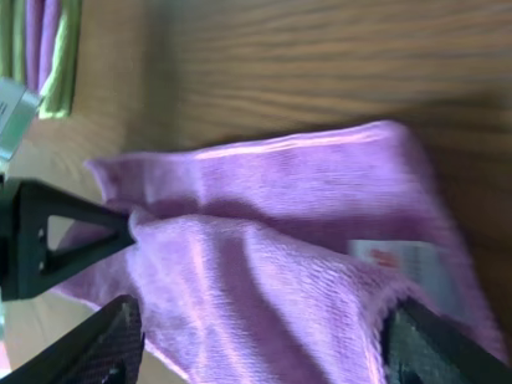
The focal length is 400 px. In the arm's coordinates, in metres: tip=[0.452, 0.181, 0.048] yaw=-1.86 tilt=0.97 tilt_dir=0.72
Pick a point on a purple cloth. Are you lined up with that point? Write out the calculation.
Purple cloth: pixel (265, 305)
Going straight down, the gripper lands at: (395, 287)
Gap right in the picture ≈ -0.056 m
Gap up in the picture ≈ -0.017 m
Picture right, in the arm's axes = (cos(yaw), sin(yaw)) = (cos(-1.86), sin(-1.86)) = (-0.285, -0.958)
Picture up, in the arm's axes = (-sin(yaw), cos(yaw)) = (0.958, -0.285)
Move = gap right × picture right + gap up × picture up = -0.056 × (-0.285, -0.958) + (-0.017) × (0.958, -0.285) = (0.000, 0.058) m
Goal = tip + move = (0.452, 0.181) + (0.000, 0.058) = (0.452, 0.239) m
Distance to move = √(0.000² + 0.058²) = 0.058 m
Lined up (within 0.02 m)? 0.058 ≥ 0.02, so no
